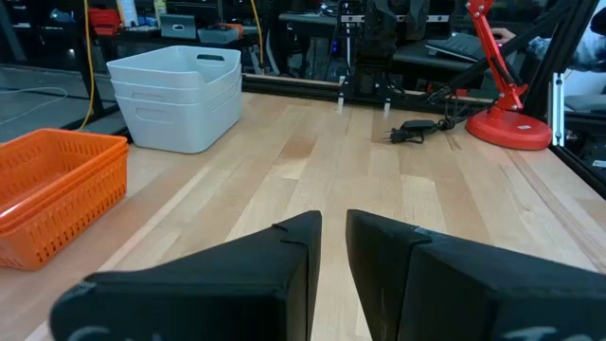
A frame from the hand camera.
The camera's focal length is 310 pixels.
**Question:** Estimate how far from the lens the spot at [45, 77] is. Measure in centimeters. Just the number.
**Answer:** 370.1

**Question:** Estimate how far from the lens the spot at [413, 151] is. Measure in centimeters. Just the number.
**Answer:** 52.3

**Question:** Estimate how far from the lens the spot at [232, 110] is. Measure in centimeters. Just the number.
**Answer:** 54.6

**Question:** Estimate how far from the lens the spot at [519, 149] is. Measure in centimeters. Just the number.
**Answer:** 53.3

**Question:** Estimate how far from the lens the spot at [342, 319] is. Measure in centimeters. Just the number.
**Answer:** 24.5

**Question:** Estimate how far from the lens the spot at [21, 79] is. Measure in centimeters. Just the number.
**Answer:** 365.0

